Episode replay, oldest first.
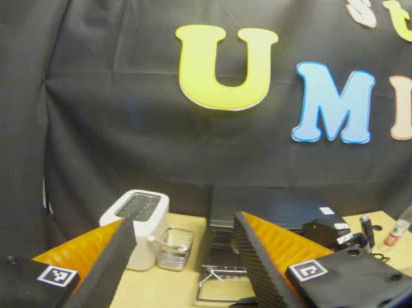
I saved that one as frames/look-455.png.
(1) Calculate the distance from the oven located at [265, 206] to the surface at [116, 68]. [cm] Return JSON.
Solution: {"value_cm": 69.3}
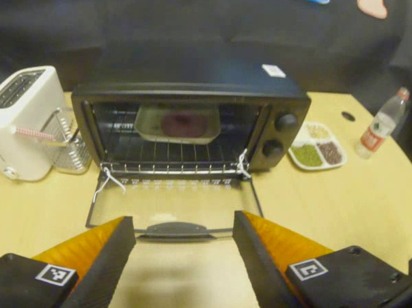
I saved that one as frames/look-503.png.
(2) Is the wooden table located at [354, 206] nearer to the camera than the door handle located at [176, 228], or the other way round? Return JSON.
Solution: {"value": "door handle"}
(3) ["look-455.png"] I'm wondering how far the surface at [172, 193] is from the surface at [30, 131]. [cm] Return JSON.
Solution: {"value_cm": 57.0}
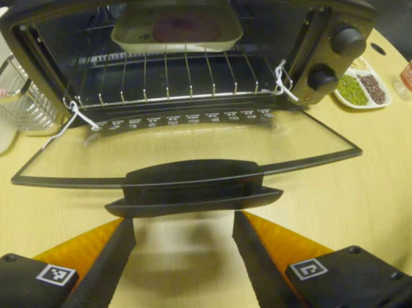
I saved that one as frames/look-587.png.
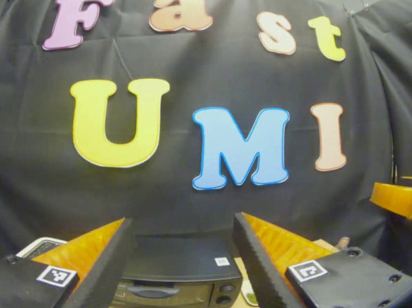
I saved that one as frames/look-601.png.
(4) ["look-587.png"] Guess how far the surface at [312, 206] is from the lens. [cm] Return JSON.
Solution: {"value_cm": 23.7}
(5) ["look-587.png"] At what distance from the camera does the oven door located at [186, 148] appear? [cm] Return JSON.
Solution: {"value_cm": 25.0}
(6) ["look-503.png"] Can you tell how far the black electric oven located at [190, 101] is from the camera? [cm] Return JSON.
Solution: {"value_cm": 27.2}
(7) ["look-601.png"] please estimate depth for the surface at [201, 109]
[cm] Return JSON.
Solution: {"value_cm": 74.5}
